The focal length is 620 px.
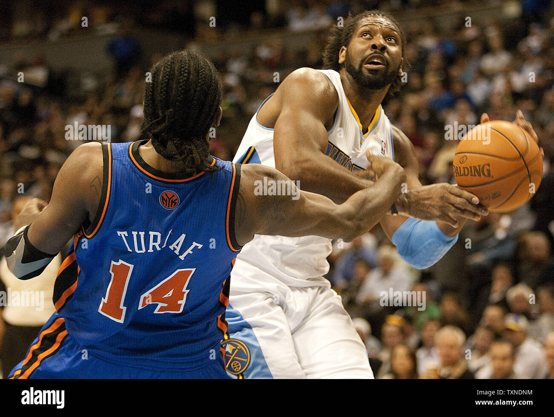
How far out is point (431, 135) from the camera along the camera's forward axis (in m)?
7.71

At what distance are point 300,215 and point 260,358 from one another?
34.8 inches

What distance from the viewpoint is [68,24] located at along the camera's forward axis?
46.5ft

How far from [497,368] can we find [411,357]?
70 cm

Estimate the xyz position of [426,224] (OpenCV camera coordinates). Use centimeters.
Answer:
(83, 9, 347)

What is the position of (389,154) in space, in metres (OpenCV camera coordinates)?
(0.63, -0.30, 3.51)

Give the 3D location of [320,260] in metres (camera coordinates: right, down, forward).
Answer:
(0.23, 0.27, 3.23)

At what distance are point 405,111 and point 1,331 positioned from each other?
17.9ft

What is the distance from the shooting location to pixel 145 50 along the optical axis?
13.0 m

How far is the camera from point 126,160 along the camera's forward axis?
2148 millimetres

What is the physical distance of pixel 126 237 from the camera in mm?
2148

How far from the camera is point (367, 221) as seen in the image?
99.3 inches

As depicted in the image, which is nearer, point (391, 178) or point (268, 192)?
point (268, 192)

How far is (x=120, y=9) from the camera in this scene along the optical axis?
1450cm

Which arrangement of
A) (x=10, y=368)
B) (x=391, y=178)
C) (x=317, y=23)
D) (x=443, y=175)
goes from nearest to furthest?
1. (x=391, y=178)
2. (x=10, y=368)
3. (x=443, y=175)
4. (x=317, y=23)

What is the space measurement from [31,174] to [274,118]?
7.90m

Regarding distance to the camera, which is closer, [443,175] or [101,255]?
[101,255]

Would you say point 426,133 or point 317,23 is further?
point 317,23

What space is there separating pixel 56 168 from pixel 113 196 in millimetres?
7662

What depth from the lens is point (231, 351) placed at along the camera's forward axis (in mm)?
2869

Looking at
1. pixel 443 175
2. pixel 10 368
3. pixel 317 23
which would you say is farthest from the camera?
pixel 317 23

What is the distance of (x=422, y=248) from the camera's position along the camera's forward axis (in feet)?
11.4

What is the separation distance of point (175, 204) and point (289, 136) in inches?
35.4
